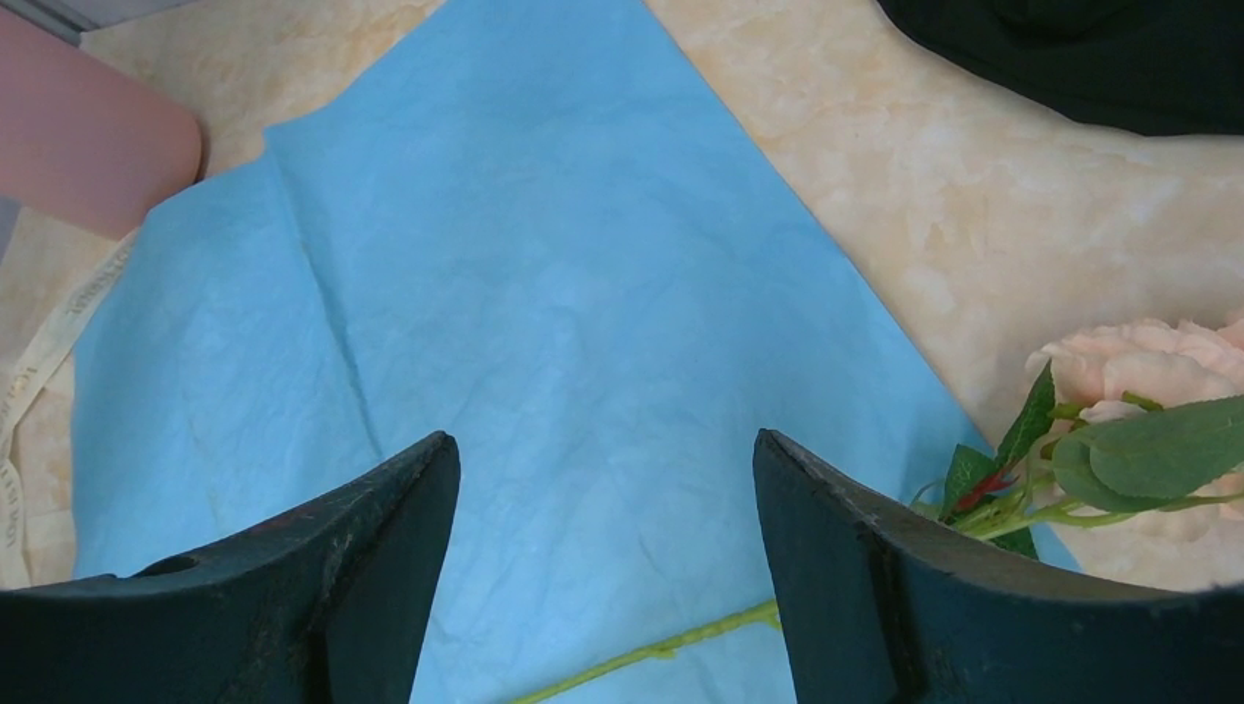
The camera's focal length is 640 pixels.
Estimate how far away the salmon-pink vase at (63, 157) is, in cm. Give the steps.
Real size ≈ 11.5 cm
Opposite edges: (36, 208), (112, 69)
Apparent size = sqrt((112 - 36)^2 + (208 - 69)^2) = 158 px
Distance from the camera = focal length * real size / apparent size = 640 * 11.5 / 158 = 46.6 cm
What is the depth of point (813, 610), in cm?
10.6
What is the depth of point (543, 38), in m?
0.40
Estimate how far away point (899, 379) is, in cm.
26.9
